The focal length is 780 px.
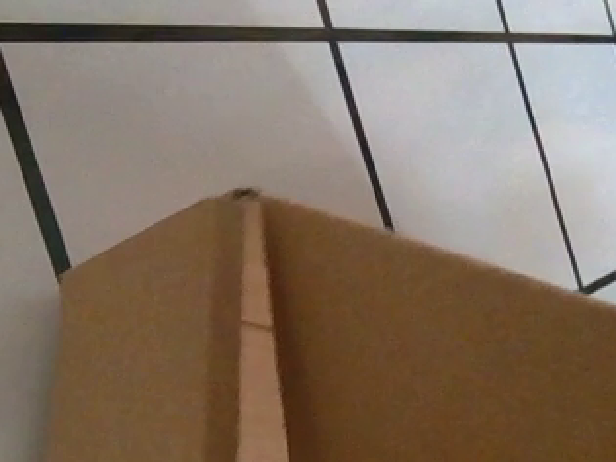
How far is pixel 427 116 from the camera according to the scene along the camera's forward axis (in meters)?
0.25

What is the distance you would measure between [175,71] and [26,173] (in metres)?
0.05

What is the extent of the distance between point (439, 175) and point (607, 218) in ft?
0.37

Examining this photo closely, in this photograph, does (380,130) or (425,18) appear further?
(425,18)

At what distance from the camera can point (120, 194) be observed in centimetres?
16.7

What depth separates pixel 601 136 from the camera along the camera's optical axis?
334mm

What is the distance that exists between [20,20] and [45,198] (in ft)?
0.12

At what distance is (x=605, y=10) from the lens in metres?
0.37

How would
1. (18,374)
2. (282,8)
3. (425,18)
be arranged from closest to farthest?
1. (18,374)
2. (282,8)
3. (425,18)

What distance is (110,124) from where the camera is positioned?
170 millimetres

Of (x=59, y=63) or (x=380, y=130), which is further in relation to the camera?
(x=380, y=130)

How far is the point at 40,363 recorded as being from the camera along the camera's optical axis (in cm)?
14.6

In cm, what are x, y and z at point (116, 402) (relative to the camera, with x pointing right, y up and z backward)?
(-3.1, -2.8, -12.5)

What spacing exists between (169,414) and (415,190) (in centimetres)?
13.9

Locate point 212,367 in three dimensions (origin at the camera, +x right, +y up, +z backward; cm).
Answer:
(-1.3, -1.9, -10.9)

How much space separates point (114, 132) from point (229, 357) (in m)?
0.08

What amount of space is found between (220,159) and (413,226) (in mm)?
70

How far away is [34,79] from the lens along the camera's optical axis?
16.1 centimetres

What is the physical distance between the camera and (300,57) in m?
0.22

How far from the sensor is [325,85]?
22.0 cm

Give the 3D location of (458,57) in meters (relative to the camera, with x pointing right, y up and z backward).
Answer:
(0.052, 0.058, -0.270)

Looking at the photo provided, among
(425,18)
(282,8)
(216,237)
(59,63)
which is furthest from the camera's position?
(425,18)
